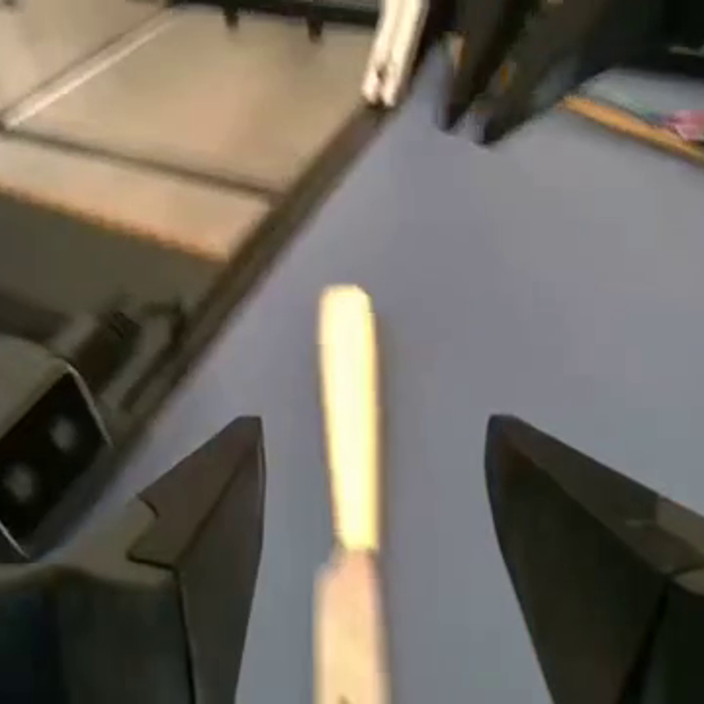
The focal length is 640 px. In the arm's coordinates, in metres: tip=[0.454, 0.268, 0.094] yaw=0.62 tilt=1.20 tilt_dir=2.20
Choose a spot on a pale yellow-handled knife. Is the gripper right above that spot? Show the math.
Pale yellow-handled knife: at (349, 648)
Going straight down, the gripper lands at: (360, 665)
Offset right in the image: about -0.003 m
Offset up in the image: about 0.005 m
Image right, in the arm's axes = (cos(yaw), sin(yaw)) = (cos(0.62), sin(0.62)) = (0.814, 0.581)
Image up, in the arm's axes = (-sin(yaw), cos(yaw)) = (-0.581, 0.814)
Move = offset right * image right + offset up * image up = -0.003 * (0.814, 0.581) + 0.005 * (-0.581, 0.814) = (-0.005, 0.002) m
Goal = tip + move = (0.454, 0.268) + (-0.005, 0.002) = (0.449, 0.270) m
Length of the move = sqrt((-0.005)^2 + 0.002^2) = 0.005 m
Lined up (within 0.02 m)? 0.005 < 0.02, so yes
